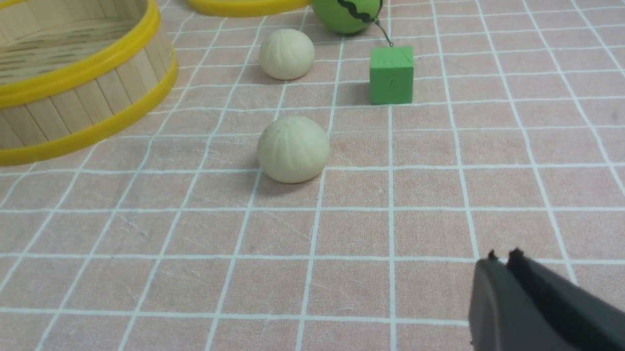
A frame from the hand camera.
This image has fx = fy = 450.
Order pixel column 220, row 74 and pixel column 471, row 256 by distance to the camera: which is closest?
pixel column 471, row 256

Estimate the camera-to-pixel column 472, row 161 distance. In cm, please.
32.9

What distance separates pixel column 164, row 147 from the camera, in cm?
39.2

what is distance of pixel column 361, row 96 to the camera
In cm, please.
41.1

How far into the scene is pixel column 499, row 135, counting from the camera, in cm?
34.6

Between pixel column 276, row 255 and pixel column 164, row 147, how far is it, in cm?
16.3

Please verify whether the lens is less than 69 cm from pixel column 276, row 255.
yes

